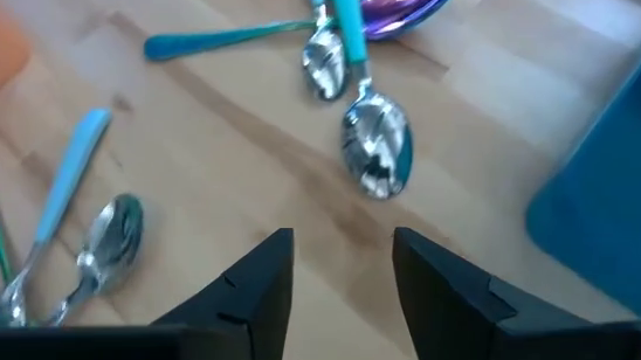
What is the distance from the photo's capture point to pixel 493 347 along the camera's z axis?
2.38 inches

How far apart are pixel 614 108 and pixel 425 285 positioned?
0.652ft

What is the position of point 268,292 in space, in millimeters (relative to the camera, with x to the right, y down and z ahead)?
(-9, 20, 68)

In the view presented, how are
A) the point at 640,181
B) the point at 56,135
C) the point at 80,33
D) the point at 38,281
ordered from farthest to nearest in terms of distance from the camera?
the point at 80,33 → the point at 56,135 → the point at 38,281 → the point at 640,181

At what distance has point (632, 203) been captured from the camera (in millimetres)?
193

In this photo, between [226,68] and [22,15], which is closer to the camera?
[226,68]

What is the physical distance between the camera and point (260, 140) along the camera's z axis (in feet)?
0.76

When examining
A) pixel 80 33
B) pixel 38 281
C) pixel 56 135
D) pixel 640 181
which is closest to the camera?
pixel 640 181

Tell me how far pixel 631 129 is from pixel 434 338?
200 millimetres

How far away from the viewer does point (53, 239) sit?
22.5 centimetres

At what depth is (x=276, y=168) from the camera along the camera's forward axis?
224 mm

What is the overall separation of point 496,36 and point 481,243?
0.13 meters

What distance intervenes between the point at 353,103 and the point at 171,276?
0.14m

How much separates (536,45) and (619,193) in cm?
9.9

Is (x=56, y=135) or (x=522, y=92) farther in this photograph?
(x=56, y=135)

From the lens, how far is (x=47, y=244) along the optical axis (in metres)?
0.22

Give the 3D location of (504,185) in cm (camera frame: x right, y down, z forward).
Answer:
(9.9, 0.3, 20.6)

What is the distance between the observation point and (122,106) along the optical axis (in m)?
0.25

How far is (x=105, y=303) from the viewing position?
0.21m

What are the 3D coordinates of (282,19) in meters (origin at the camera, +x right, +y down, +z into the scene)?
(-0.026, -0.110, 0.263)

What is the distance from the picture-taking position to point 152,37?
265 millimetres

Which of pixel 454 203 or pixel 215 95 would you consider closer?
pixel 454 203

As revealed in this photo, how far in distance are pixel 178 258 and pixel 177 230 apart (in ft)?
0.05
